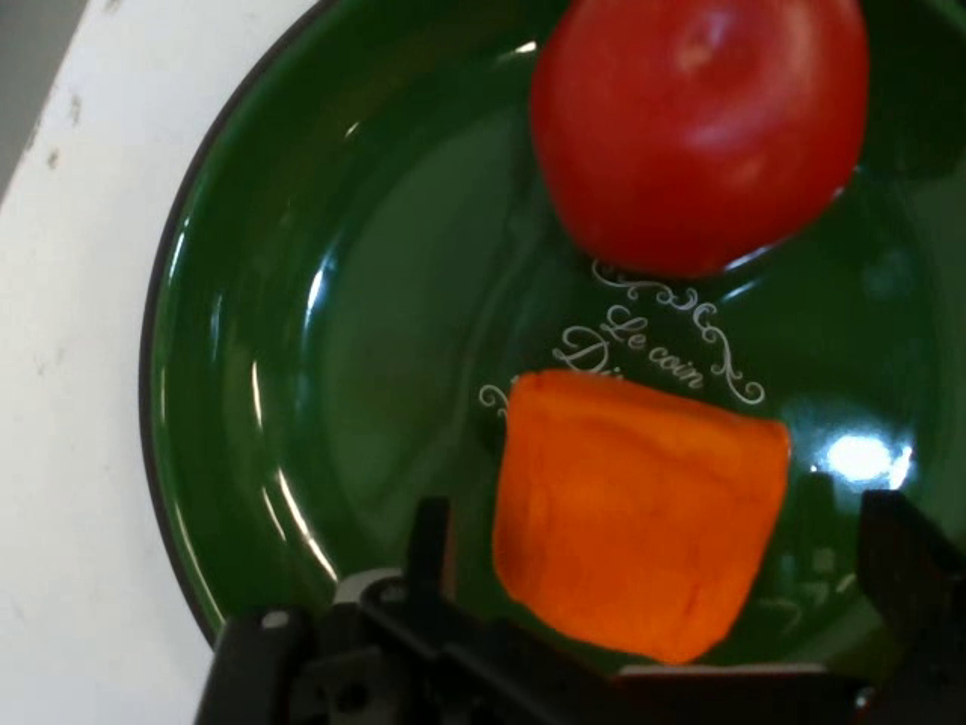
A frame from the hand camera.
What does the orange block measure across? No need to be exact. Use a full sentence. The orange block has a width of 5 centimeters.
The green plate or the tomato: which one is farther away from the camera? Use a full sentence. Checking the green plate against the tomato, the farther from the camera turns out to be the green plate.
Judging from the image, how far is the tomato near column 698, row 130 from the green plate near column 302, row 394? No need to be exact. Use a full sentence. From the tomato to the green plate it is 13 centimeters.
